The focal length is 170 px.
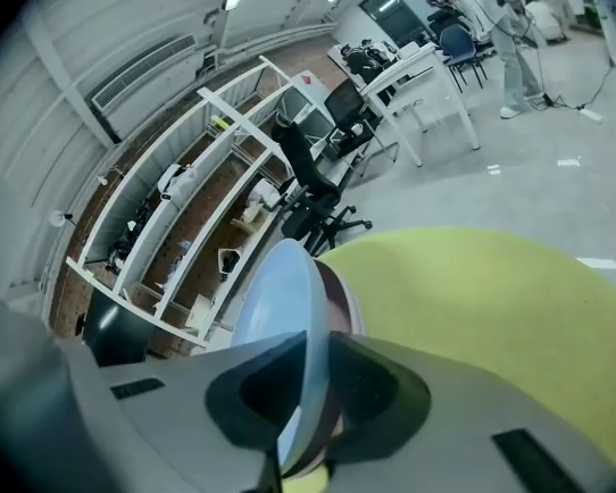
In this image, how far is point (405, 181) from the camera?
4.287 ft

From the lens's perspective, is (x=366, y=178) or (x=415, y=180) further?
(x=366, y=178)

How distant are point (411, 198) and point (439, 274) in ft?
4.27

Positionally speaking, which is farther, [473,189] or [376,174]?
[376,174]

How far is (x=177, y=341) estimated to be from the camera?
1.69 m

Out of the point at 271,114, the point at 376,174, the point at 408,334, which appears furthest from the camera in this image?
the point at 271,114

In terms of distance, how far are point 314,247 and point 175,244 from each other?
5.233 feet

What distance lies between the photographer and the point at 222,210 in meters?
1.43

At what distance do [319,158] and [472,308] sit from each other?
9.567ft

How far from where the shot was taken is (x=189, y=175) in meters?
1.24

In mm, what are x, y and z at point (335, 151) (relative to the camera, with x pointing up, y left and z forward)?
(1090, -304, 1804)

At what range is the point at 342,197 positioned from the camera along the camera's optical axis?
2.10 m

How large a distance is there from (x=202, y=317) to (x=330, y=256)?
64.14 inches

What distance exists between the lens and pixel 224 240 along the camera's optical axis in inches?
78.87

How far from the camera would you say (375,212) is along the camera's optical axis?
1.41 m

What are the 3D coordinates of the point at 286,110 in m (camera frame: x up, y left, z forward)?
(2.010, 0.345, 2.170)

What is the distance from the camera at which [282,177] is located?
2.27 meters
